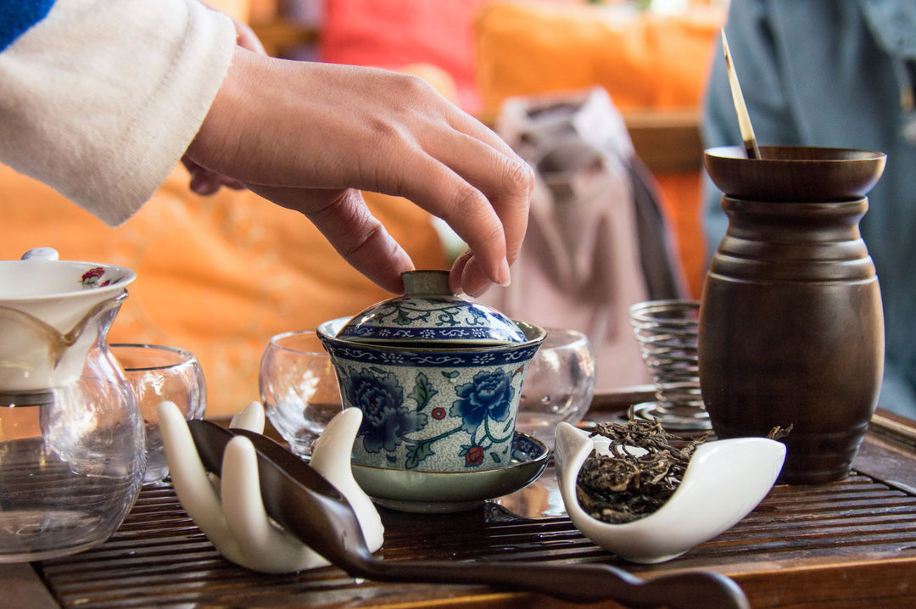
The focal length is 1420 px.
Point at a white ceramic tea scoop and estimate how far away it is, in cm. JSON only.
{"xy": [691, 502], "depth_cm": 58.6}
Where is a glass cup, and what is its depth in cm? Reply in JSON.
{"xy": [159, 387], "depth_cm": 72.0}
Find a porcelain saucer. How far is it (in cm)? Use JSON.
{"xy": [454, 483], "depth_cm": 63.2}
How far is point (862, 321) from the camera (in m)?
0.693
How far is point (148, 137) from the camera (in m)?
0.600
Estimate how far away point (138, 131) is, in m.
0.598
